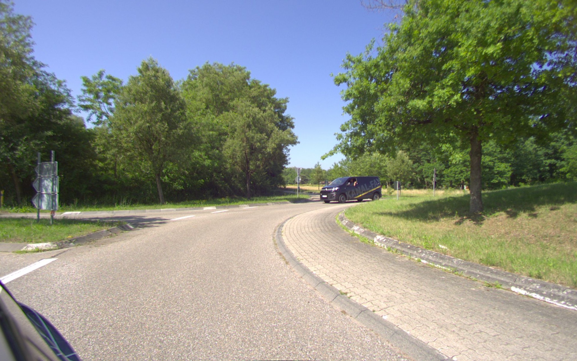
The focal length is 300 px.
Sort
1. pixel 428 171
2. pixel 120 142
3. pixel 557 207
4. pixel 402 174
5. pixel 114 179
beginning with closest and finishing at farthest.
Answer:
1. pixel 557 207
2. pixel 120 142
3. pixel 114 179
4. pixel 402 174
5. pixel 428 171

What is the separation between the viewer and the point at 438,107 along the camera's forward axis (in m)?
6.80

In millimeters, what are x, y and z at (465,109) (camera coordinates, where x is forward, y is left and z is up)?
(7812, -4729, 1767)

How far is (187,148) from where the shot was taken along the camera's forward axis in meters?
19.0

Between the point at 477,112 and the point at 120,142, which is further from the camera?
the point at 120,142

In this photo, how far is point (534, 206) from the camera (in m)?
7.68

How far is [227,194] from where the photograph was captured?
27833 millimetres

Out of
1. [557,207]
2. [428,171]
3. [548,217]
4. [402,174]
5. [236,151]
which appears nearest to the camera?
[548,217]

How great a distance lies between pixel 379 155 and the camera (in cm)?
949

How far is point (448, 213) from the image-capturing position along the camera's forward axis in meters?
9.34

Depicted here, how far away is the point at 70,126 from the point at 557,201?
81.4 feet

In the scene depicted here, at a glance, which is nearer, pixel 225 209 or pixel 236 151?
pixel 225 209

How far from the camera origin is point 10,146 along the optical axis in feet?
56.6

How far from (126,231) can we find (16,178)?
15.4 m

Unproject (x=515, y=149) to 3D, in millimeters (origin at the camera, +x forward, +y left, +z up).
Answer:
(10441, -8073, 1028)

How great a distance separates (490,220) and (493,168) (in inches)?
2150

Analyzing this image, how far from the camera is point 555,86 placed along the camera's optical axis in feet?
23.7

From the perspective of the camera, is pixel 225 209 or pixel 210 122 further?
pixel 210 122

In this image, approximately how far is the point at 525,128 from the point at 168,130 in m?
16.8

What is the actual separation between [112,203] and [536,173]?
79.8 meters

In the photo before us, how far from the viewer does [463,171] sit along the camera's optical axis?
50.5 meters

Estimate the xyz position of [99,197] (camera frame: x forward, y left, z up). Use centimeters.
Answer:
(2257, 1386, -134)

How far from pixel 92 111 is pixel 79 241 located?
19.0 metres
